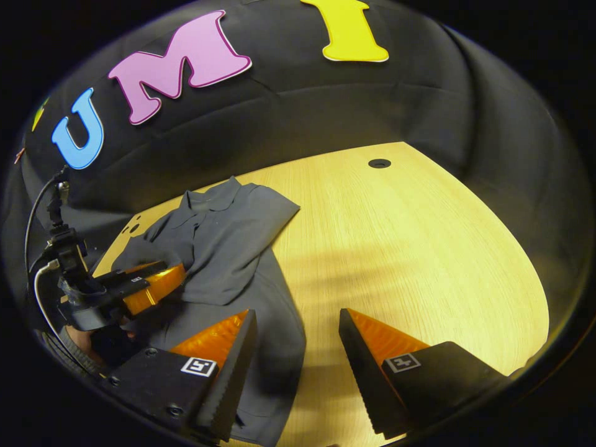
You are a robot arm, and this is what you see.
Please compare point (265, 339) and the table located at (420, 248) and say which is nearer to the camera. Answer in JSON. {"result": "point (265, 339)"}
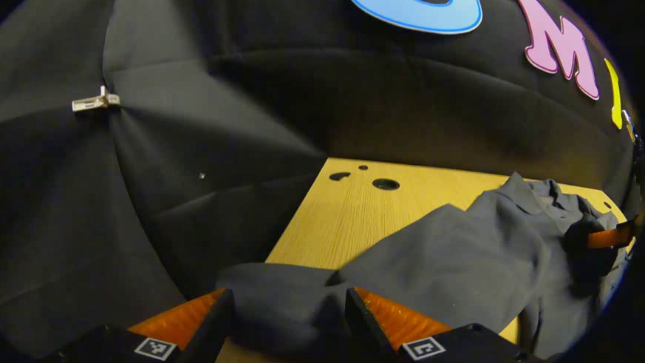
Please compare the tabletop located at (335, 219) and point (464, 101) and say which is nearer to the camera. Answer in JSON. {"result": "tabletop located at (335, 219)"}
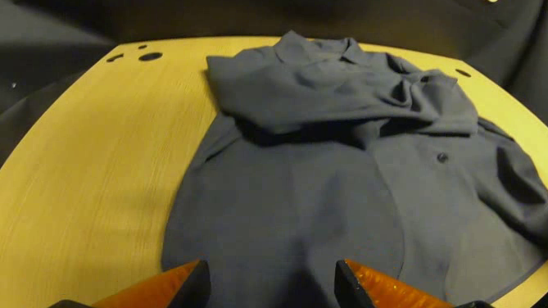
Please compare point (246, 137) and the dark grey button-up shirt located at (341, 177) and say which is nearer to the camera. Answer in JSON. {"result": "dark grey button-up shirt located at (341, 177)"}
